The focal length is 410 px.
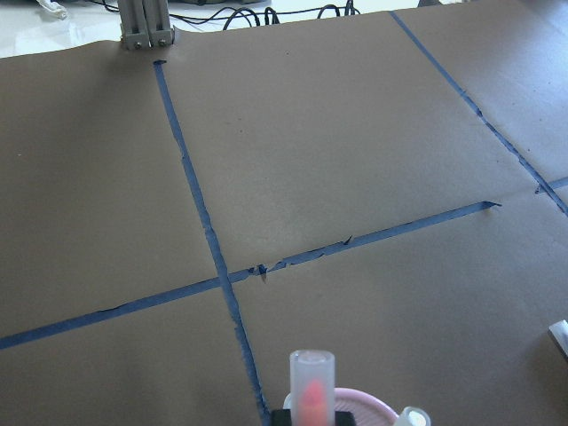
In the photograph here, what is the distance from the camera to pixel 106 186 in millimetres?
439

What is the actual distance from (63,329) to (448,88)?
1.850ft

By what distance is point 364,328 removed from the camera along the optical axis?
1.223ft

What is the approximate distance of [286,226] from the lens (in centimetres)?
43.0

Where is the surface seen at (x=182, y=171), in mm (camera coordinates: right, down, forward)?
(-114, -49, 460)

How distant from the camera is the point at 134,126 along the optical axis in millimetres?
494

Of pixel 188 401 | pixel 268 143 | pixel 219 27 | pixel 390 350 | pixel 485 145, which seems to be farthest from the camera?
pixel 219 27

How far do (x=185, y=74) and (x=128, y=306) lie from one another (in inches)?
13.15

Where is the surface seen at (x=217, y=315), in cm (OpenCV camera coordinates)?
(-5.9, 8.9, 36.7)

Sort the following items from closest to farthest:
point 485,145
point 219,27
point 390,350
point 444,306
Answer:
point 390,350 → point 444,306 → point 485,145 → point 219,27

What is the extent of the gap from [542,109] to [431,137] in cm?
19.4

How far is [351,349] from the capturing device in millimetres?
361

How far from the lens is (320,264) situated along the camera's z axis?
0.408 m

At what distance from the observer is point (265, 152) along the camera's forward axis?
490mm

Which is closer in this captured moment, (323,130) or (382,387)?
(382,387)

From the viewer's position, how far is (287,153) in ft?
1.612

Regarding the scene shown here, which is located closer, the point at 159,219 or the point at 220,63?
the point at 159,219

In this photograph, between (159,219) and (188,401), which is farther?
(159,219)

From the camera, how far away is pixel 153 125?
49.8 centimetres

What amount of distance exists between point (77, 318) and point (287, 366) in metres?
0.184

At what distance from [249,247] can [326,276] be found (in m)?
0.081

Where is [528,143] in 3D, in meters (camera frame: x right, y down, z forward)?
(0.320, -0.095, 0.541)

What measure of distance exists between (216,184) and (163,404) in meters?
0.226
